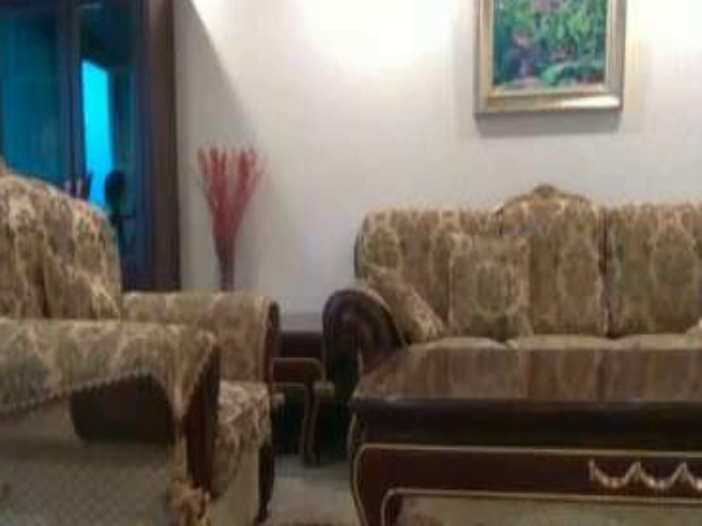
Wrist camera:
For the point at (x=261, y=196) and the point at (x=637, y=285), whose distance to the camera is larger? Return JSON. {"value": "point at (x=261, y=196)"}
Which is farther away in this picture, the point at (x=689, y=385) or the point at (x=335, y=446)? Return JSON. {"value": "point at (x=335, y=446)"}
Is the gap between the camera and the point at (x=146, y=394) smaller than 2 feet? Return JSON. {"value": false}
How much distance separates the camera from the point at (x=475, y=295)? Use feet. Return JSON. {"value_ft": 10.4}
how far apart the point at (x=335, y=446) and the point at (x=146, y=394)
Use feet. Return JSON. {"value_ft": 5.7}
Could you estimate how far the point at (x=479, y=255) is from the camera? Use feet. Return JSON. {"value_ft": 10.6}
So how far is the point at (x=261, y=196) from the point at (x=637, y=285)? Use feet. Return JSON. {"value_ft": 6.9}
